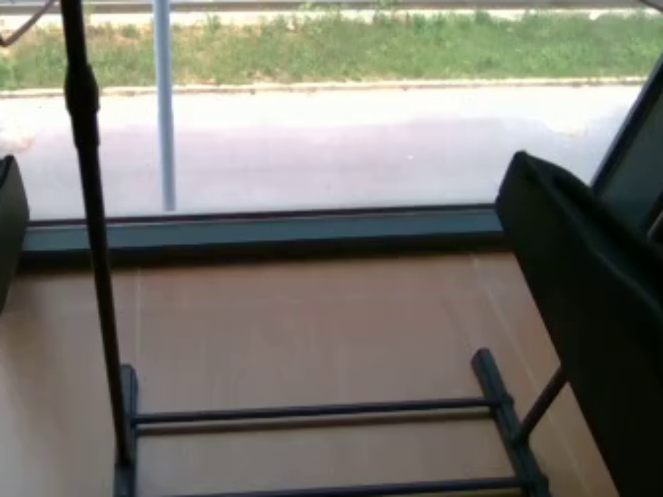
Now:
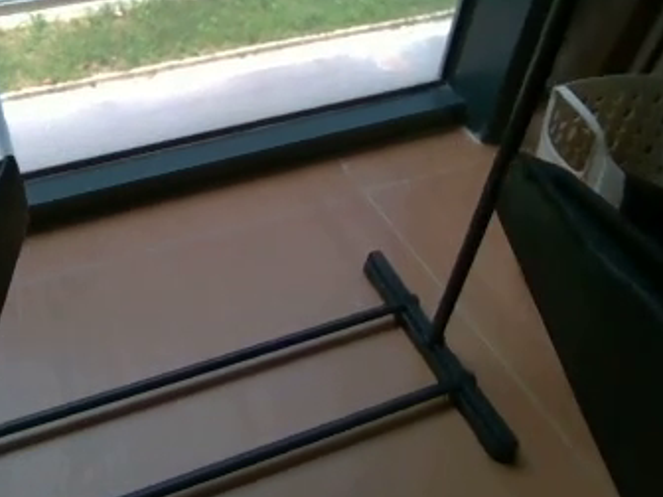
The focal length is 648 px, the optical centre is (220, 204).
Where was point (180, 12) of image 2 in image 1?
[351, 35]
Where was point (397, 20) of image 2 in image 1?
[580, 79]
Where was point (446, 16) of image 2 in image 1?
[636, 84]
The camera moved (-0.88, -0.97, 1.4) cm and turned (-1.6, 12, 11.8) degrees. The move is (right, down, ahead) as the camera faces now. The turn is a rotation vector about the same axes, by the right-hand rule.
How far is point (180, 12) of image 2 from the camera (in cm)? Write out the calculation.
Same point in image 1: (351, 35)
Lens distortion: small
With the camera's turn undone = (351, 35) rotated by (1.6, -12, -11.8) degrees = (176, 9)
Disparity in x = 176 - 180 = -4 px, too small to triangulate
Depth ~ 134.4 cm
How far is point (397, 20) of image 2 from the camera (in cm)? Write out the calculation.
Same point in image 1: (580, 79)
Lens distortion: small
With the camera's turn undone = (580, 79) rotated by (1.6, -12, -11.8) degrees = (390, 19)
Disparity in x = 390 - 397 = -7 px, too small to triangulate
Depth ~ 159.9 cm
